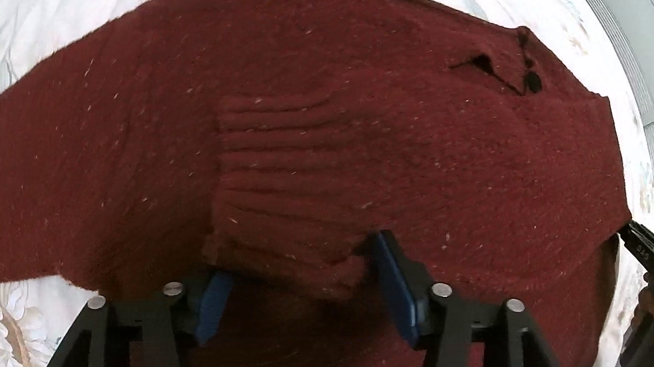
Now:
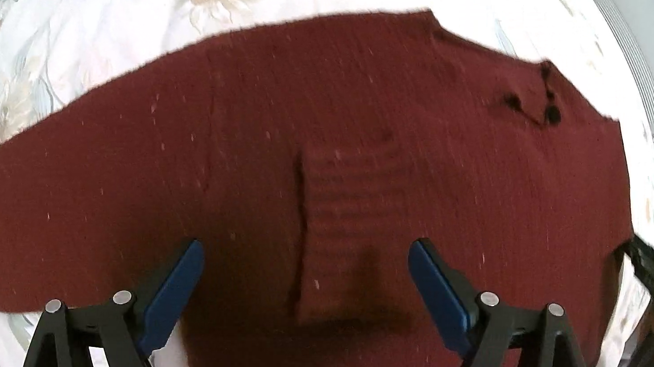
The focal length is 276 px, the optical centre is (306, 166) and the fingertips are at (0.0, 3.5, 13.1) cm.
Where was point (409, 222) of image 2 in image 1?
[345, 182]
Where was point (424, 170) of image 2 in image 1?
[365, 125]
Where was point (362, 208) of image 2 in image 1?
[284, 162]
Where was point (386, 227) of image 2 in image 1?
[316, 186]
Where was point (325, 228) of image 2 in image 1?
[239, 182]
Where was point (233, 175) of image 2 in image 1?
[150, 132]
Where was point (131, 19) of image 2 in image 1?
out of view
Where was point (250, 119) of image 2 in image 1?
[169, 77]
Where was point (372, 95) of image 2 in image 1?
[309, 50]
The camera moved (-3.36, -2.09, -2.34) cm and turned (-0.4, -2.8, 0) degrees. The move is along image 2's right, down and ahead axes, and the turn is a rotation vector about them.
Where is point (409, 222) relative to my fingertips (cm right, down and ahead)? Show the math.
Match in image 1: (345, 182)
Lens distortion: too large to triangulate
Depth ~ 14.1 cm
Right of the camera ~ 5.6 cm
Down from the camera ~ 3.0 cm
From the fingertips = (right, down, depth) - fingertips = (5.6, 3.0, 14.1) - (0.0, 3.5, 13.1) = (5.6, -0.5, 1.0) cm
Between the fingers? no
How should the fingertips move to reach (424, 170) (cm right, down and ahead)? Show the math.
Match in image 1: (365, 125)
Lens distortion: too large to triangulate
Depth ~ 14.6 cm
Right of the camera ~ 6.6 cm
Down from the camera ~ 0.2 cm
From the fingertips = (right, down, depth) - fingertips = (6.6, 0.2, 14.6) - (0.0, 3.5, 13.1) = (6.6, -3.3, 1.5) cm
Between the fingers? no
